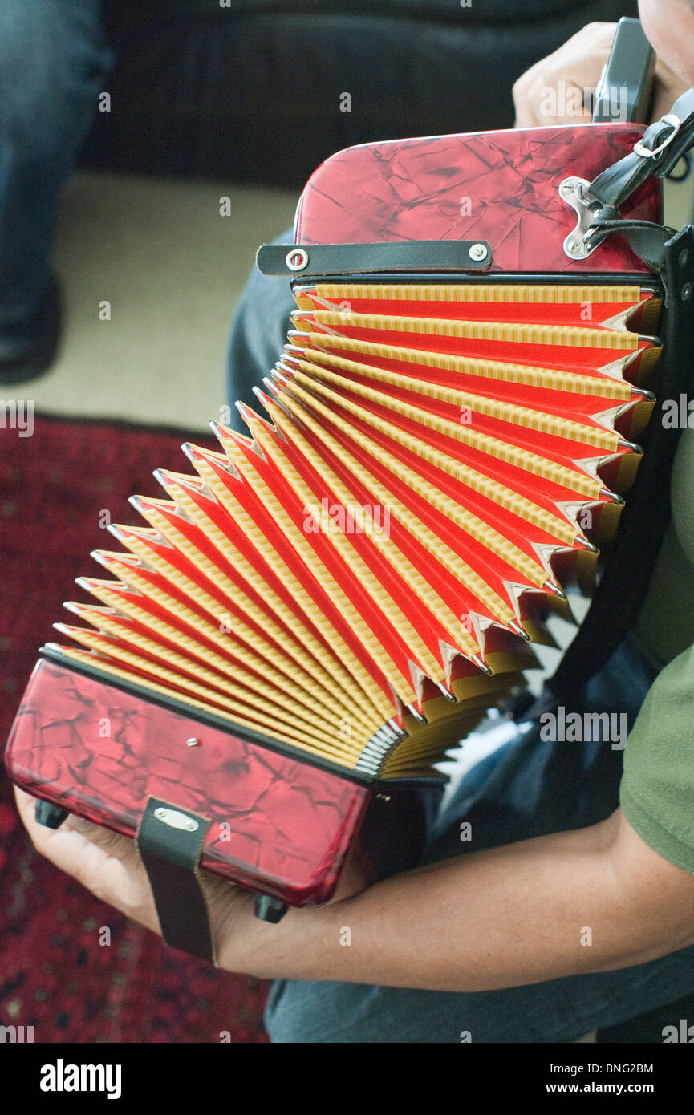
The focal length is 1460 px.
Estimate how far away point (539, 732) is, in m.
0.907
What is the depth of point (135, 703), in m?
0.786
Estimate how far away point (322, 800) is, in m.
0.759
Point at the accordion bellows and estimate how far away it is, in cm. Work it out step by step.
Location: (383, 516)
Endpoints: (164, 695), (651, 298)
Apparent size = sqrt((651 - 164)**2 + (695 - 298)**2) = 628 px
Physical size ~ 32.7 cm
Distance = focal length * physical size / apparent size = 1460 * 32.7 / 628 = 76.0 cm
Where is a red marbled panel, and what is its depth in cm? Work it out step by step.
Location: (490, 191)
Endpoints: (302, 194), (660, 194)
Apparent size = 660 - 302 = 358 px
Physical size ~ 18.3 cm
Distance = focal length * physical size / apparent size = 1460 * 18.3 / 358 = 74.6 cm
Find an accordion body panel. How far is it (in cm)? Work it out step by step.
Location: (196, 777)
Endpoints: (18, 714), (346, 848)
Apparent size = sqrt((346 - 18)**2 + (848 - 714)**2) = 354 px
Physical size ~ 18.8 cm
Distance = focal length * physical size / apparent size = 1460 * 18.8 / 354 = 77.5 cm
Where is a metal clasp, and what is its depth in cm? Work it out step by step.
Location: (584, 215)
Endpoints: (576, 179), (582, 259)
Apparent size = sqrt((582 - 576)**2 + (259 - 179)**2) = 80 px
Physical size ~ 4.0 cm
Distance = focal length * physical size / apparent size = 1460 * 4.0 / 80 = 73.0 cm
